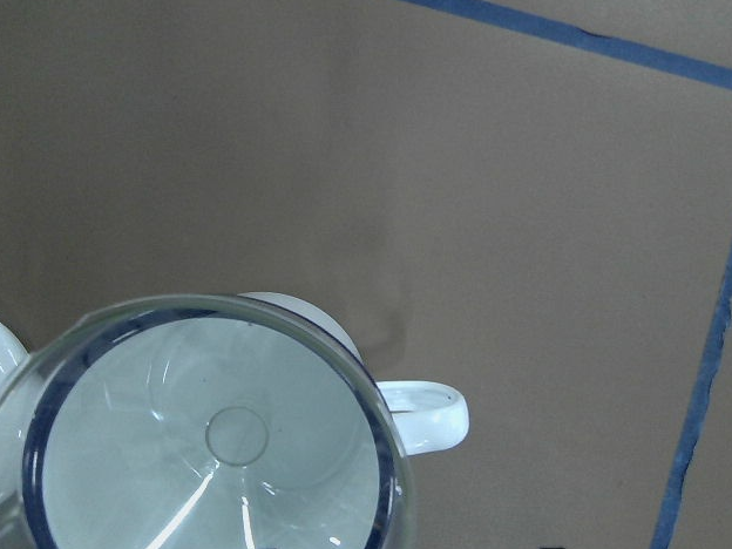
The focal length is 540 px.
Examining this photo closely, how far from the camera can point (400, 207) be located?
25.7 cm

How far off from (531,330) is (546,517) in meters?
0.09

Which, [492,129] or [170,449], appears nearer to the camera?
[170,449]

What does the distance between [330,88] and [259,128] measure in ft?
0.12

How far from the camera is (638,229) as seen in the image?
0.26 m

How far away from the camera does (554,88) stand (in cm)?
25.6

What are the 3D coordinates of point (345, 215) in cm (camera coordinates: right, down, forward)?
(-1.0, -2.8, 25.6)

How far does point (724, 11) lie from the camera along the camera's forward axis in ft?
0.84

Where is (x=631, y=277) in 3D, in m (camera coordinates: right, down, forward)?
(0.128, 0.001, 0.262)

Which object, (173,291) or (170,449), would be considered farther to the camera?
(173,291)

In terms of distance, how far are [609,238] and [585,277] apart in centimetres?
2.2

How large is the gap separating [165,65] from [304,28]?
66 millimetres

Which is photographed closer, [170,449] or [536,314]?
[170,449]

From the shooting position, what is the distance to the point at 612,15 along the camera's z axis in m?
0.26

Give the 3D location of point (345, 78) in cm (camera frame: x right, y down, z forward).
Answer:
(-1.0, -9.1, 25.3)

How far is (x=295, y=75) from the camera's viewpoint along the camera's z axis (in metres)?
0.25

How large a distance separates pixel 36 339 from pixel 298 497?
150 millimetres

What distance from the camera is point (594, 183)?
0.26m

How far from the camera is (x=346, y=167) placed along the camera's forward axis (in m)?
0.26

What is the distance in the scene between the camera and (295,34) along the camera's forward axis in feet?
0.82

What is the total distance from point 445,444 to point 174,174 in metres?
0.17
